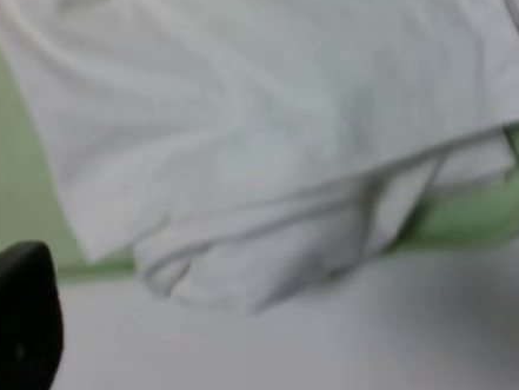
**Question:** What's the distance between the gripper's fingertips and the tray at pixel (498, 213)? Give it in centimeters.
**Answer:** Around 18.3 centimetres to the tray at pixel (498, 213).

